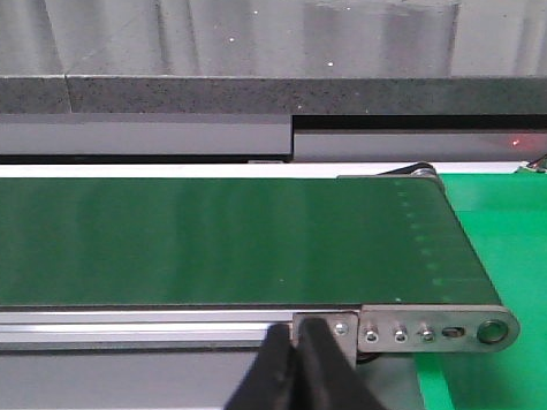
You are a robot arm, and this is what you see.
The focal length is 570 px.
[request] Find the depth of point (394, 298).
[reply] roughly 0.293 m
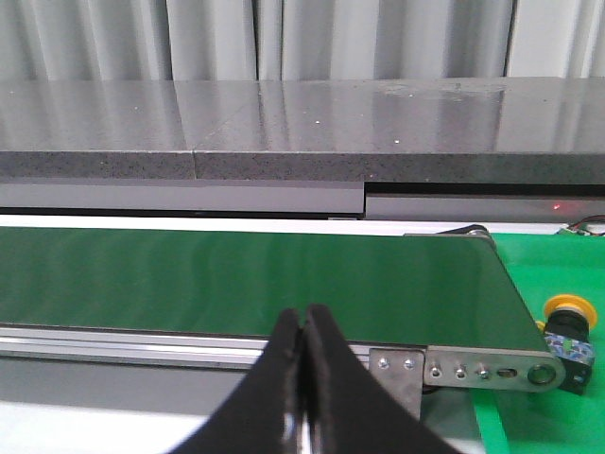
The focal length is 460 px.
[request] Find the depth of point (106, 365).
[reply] roughly 0.380 m
